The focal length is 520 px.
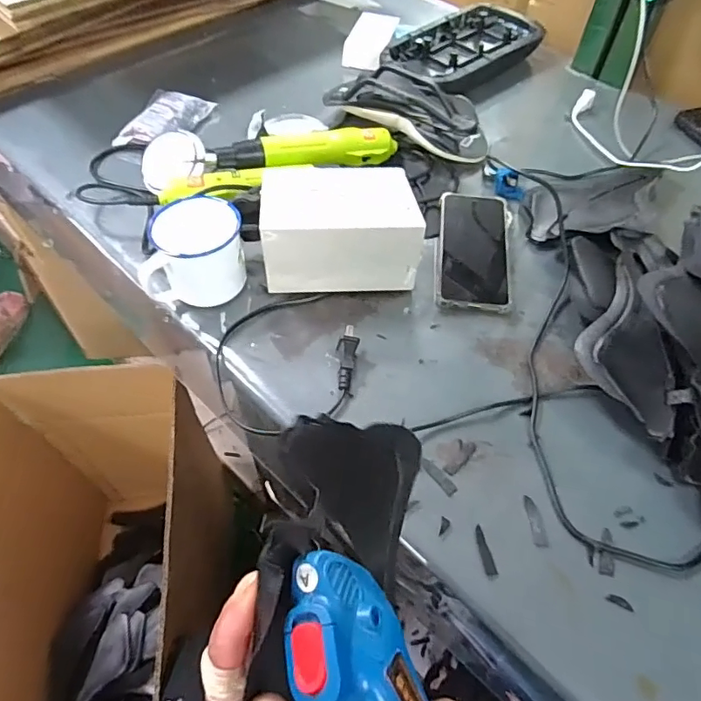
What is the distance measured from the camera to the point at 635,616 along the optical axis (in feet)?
1.308

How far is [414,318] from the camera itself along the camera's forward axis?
549mm

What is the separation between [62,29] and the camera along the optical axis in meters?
0.773

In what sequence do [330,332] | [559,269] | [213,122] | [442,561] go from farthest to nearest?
[213,122] > [559,269] > [330,332] > [442,561]

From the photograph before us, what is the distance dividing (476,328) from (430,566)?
246 millimetres

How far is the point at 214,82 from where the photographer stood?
0.829 meters

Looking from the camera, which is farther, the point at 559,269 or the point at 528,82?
the point at 528,82

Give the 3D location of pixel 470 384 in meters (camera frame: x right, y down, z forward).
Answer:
(0.117, 0.034, 0.510)

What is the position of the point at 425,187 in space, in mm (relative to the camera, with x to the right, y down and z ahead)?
(96, -210, 670)

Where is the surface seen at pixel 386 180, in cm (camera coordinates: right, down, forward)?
(3.8, -17.6, 54.2)

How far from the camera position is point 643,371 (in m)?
0.480

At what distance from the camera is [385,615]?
0.213 m

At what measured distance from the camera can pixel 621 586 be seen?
1.333 ft

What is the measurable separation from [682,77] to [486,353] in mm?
661

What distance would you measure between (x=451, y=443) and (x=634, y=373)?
7.19 inches

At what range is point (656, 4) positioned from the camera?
2.277 ft

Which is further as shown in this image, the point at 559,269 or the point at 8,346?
the point at 8,346

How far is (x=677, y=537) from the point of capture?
0.425 meters

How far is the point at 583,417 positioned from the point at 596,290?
13.5 cm

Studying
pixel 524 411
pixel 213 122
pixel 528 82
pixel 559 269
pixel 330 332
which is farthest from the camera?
pixel 528 82

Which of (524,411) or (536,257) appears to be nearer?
(524,411)

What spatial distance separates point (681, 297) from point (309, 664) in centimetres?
43.9

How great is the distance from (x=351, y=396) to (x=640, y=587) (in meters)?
0.278
